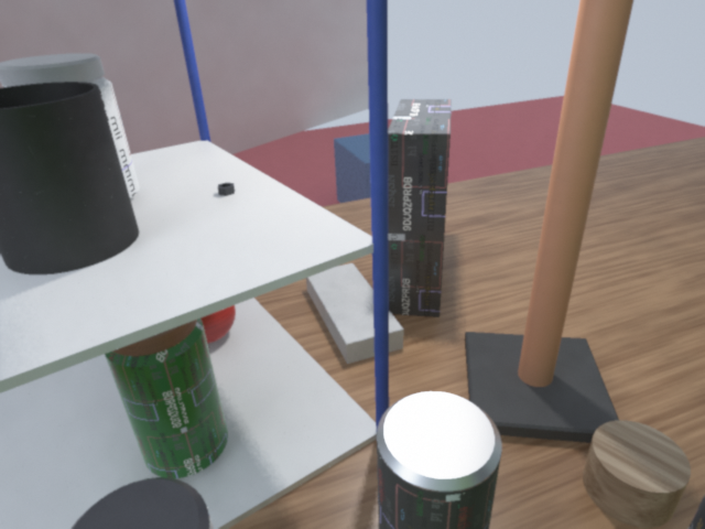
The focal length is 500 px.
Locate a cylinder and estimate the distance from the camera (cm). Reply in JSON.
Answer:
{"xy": [636, 473], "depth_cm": 33.4}

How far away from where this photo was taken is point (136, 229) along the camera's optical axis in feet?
1.128

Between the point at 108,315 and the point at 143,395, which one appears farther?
the point at 143,395

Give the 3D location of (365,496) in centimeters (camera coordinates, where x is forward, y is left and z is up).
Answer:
(36.9, -0.9, -17.2)

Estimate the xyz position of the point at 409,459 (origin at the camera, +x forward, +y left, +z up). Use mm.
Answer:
(251, -29, -98)

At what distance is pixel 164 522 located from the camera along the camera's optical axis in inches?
8.91

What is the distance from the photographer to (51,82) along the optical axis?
332mm

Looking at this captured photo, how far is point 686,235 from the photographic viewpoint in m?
0.703

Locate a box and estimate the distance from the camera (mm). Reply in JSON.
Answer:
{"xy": [349, 312], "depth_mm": 528}

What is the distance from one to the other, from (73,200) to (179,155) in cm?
22.9

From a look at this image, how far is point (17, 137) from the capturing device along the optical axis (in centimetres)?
26.6

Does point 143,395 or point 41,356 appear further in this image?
point 143,395

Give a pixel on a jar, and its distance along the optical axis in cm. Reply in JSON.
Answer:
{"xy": [172, 400], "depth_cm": 33.9}

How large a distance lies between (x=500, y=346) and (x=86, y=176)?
1.255 feet

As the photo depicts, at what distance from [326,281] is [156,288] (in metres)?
0.308

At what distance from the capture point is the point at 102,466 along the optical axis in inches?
15.50

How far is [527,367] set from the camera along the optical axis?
0.435 meters

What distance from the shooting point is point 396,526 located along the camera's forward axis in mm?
270

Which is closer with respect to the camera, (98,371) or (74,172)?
(74,172)

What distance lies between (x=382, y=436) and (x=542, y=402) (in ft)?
0.707
